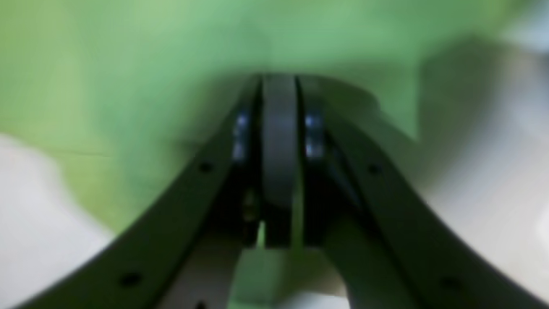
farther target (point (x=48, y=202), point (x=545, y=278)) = point (x=48, y=202)
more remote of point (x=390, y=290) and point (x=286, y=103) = point (x=286, y=103)
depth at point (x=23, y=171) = 20 centimetres
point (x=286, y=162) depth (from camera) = 9 centimetres
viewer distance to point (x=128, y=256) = 6 centimetres
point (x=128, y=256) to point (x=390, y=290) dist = 4 centimetres
